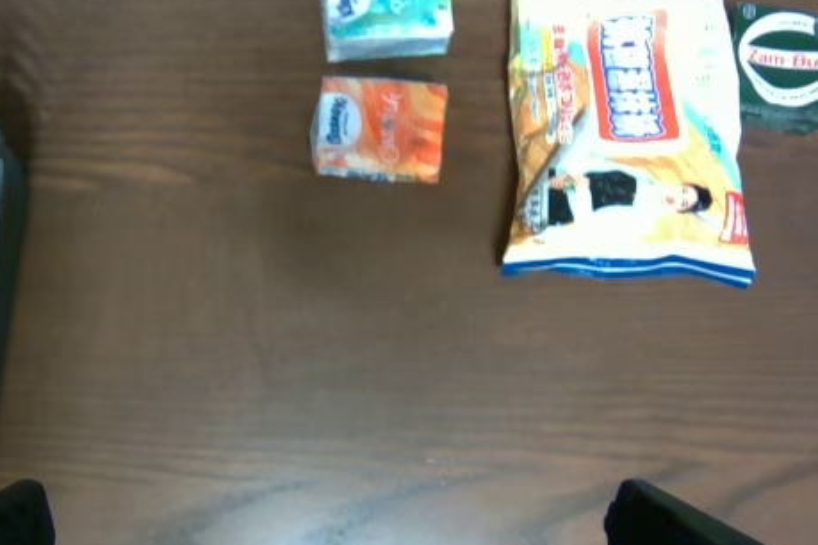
Looking through the camera, the mint-green packet at (384, 22) is about 33cm away.
Looking through the camera, the orange Kleenex pack at (380, 114) is about 33cm away.
Looking through the camera, the small dark green packet at (788, 40) is about 32cm away.
To grasp the small dark green packet at (788, 40), the jaws have to slide right.
